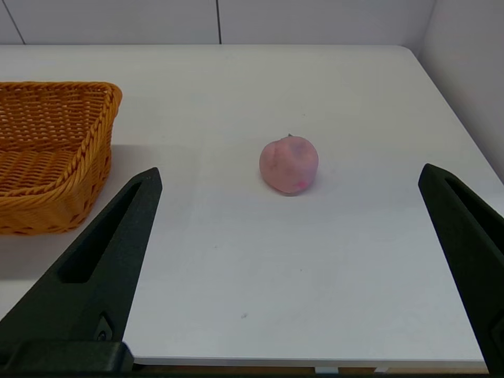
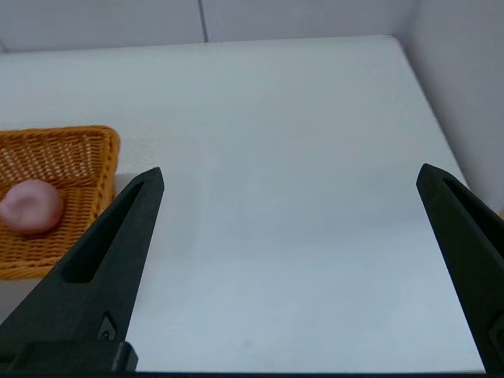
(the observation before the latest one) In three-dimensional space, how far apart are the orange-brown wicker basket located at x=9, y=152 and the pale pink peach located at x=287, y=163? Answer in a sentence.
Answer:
It's about 37 centimeters.
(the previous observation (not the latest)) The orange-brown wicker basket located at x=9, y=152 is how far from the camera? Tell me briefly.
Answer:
Estimated at 44 centimeters.
